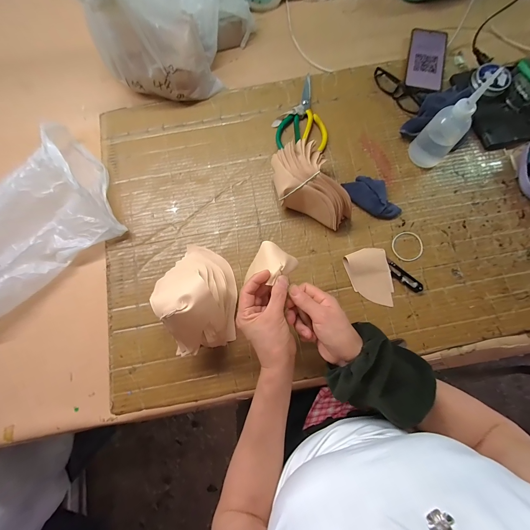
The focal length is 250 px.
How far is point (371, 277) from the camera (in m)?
0.44
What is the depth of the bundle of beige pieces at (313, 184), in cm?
45.0
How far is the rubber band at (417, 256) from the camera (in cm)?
46.2
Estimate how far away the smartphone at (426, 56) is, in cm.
53.6
